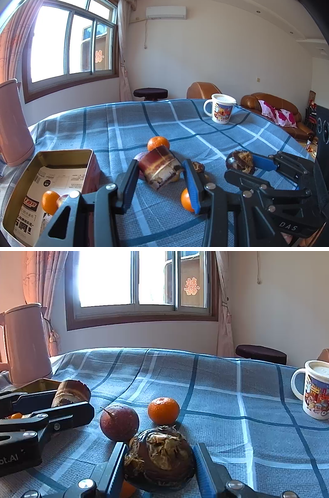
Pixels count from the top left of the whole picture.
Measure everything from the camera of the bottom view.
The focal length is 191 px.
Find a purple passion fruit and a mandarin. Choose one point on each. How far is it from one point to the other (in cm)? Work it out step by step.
Purple passion fruit: pixel (119, 422), depth ≈ 22.7 cm
Mandarin: pixel (164, 411), depth ≈ 27.5 cm
Offset in the image plane ≈ 5.6 cm
Depth offset = 27.5 - 22.7 = 4.8 cm
Distance = √(offset in the image plane² + depth offset²) = √(5.6² + 4.8²) = 7.4 cm
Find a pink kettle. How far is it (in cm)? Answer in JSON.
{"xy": [23, 346], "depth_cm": 41.1}
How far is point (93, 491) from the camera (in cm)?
7.1
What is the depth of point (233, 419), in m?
0.294
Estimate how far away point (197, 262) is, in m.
1.865
